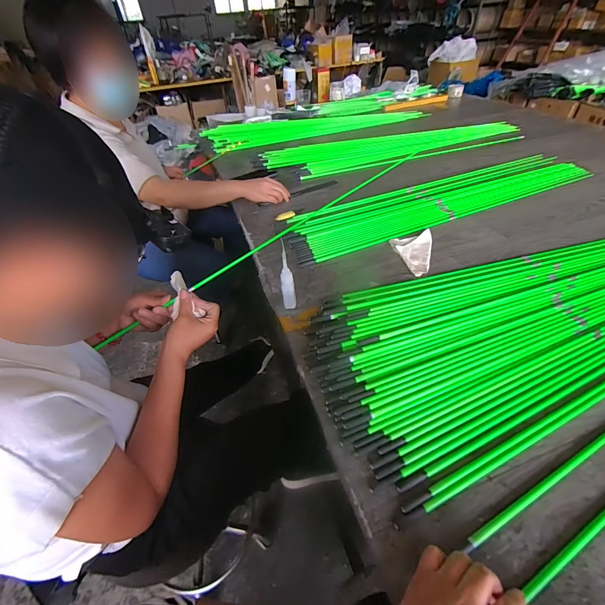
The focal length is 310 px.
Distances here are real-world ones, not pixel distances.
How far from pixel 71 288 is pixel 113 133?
0.761 meters

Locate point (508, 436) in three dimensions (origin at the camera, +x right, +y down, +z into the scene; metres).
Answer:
(0.260, 0.170, 0.389)

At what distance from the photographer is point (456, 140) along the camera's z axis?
115.8 cm

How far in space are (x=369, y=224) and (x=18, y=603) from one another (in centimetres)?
148.4

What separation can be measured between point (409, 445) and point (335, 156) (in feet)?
3.302

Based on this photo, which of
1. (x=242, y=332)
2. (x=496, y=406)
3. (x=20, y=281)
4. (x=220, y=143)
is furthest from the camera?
(x=242, y=332)

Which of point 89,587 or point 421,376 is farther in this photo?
point 89,587

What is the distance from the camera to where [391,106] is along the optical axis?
158.1 cm

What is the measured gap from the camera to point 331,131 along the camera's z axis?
1.493m

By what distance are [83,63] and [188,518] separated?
1.102 m

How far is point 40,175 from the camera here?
0.992 ft

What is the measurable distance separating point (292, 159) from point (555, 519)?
112.0cm

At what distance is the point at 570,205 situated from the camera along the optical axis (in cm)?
78.7

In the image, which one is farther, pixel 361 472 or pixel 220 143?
pixel 220 143

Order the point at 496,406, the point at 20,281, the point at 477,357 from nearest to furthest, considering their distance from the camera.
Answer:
the point at 20,281, the point at 496,406, the point at 477,357

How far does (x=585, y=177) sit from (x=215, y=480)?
1.222 m

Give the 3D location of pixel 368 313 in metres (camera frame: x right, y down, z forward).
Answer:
(0.113, 0.019, 0.532)

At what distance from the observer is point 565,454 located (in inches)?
14.64

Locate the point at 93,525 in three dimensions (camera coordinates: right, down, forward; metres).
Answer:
(-0.244, 0.261, 0.361)

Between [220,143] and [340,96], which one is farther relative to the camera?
[340,96]

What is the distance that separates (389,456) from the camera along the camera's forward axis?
14.98 inches

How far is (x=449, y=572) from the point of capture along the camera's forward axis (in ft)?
0.907

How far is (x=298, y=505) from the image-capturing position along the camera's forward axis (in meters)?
1.025
